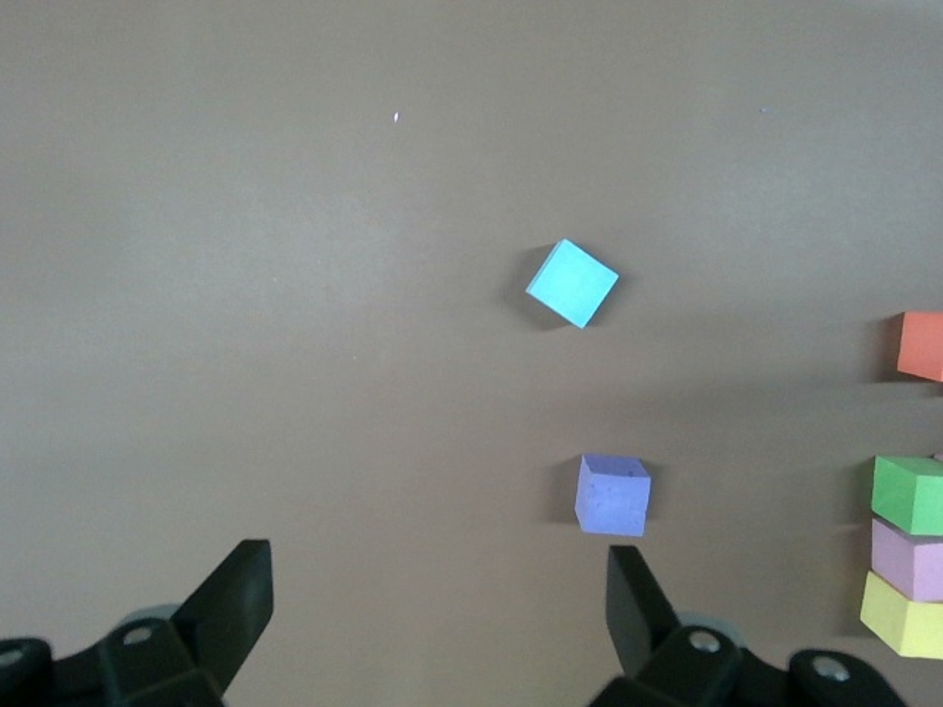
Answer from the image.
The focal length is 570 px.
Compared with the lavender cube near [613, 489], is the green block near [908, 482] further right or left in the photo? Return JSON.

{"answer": "right"}

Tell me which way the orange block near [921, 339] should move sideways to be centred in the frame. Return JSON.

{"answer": "left"}

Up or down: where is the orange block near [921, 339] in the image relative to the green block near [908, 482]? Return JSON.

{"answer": "up"}

